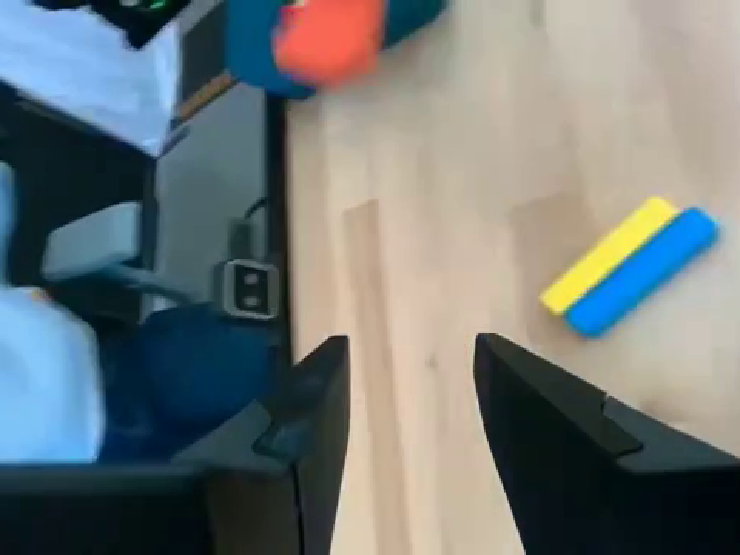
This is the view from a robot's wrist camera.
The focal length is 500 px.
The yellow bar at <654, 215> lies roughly 0.181 m from the fingertips.
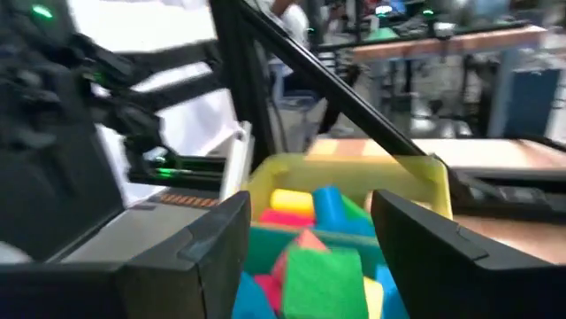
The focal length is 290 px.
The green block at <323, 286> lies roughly 0.062 m from the fingertips.
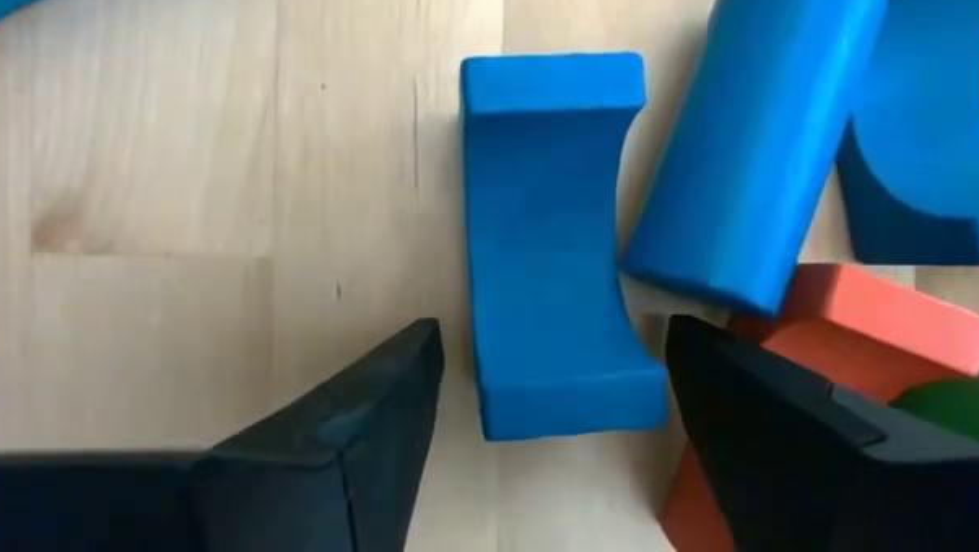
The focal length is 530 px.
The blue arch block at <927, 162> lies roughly 0.085 m from the fingertips.
